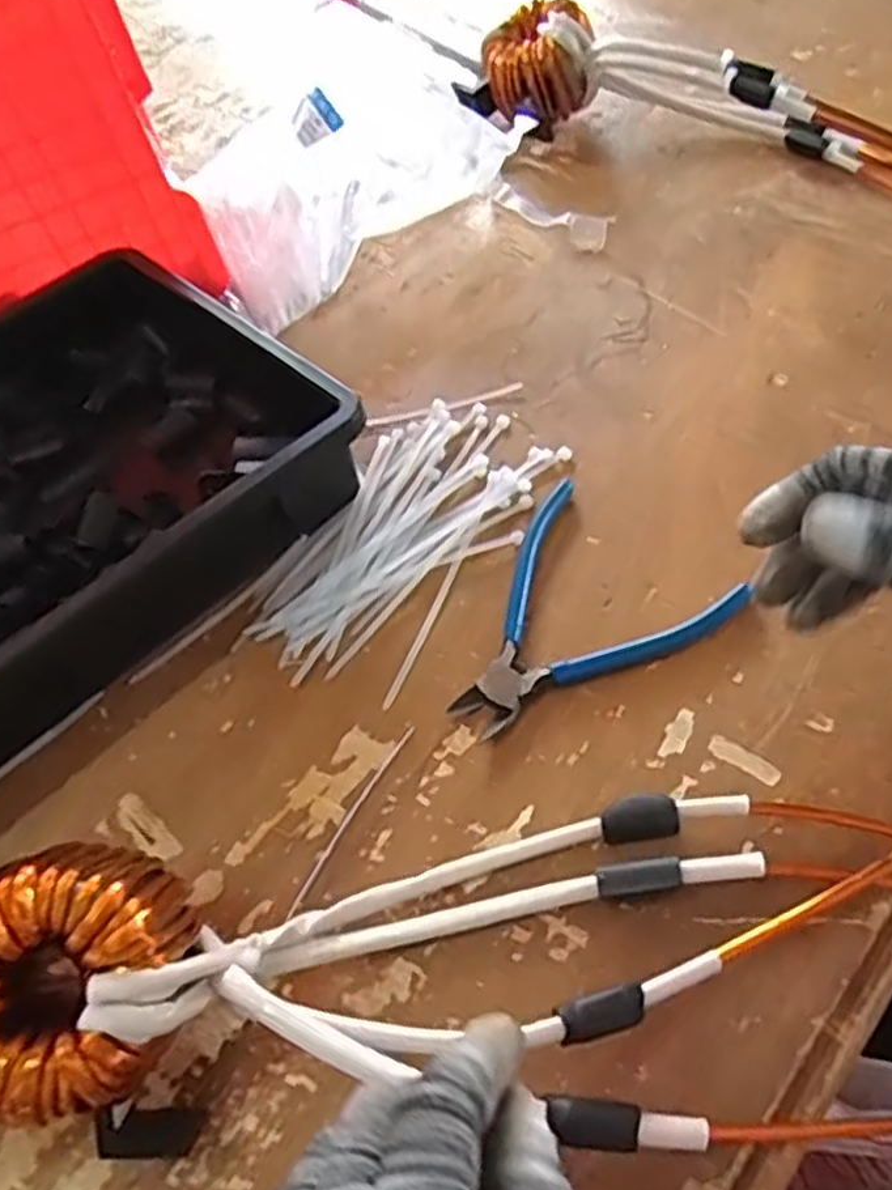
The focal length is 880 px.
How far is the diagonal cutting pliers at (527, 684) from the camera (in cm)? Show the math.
Edge pixels: (572, 501), (450, 706)
Physical size parallel to the image plane ≈ 11.5 cm
Size in the image = √((572 − 450)² + (706 − 501)²) = 239 px
Distance = focal length × physical size ÷ size in the image = 880 × 11.5 ÷ 239 = 42.3 cm
